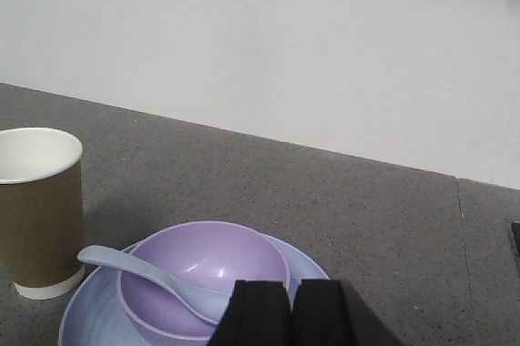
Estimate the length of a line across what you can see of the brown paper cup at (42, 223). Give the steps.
Physical size ≈ 14.8 cm
Edges: (42, 127), (42, 299)
Apparent size = 299 - 127 = 172 px
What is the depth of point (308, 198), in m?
0.58
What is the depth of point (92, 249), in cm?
34.8
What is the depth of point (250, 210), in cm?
54.3
